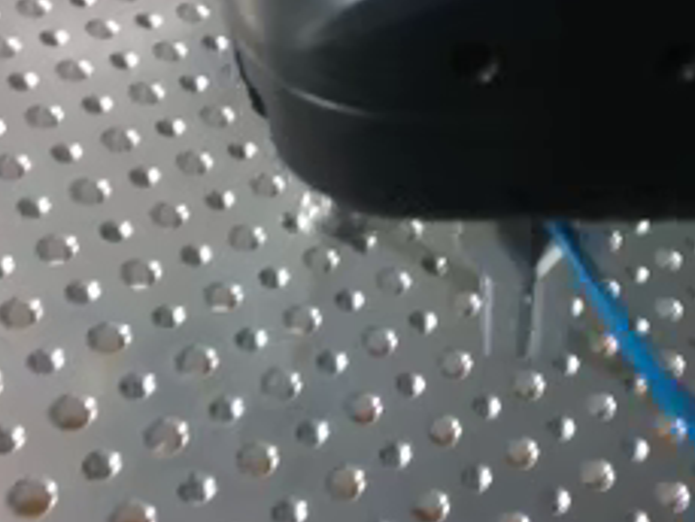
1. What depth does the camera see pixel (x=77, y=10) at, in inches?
11.3 inches
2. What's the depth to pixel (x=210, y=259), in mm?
239 millimetres
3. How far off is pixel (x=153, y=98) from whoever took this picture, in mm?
275 millimetres
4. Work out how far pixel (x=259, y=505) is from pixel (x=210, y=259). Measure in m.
0.067 metres
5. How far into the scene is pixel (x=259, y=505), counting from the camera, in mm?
201 millimetres
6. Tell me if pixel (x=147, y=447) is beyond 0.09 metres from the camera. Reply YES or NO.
YES
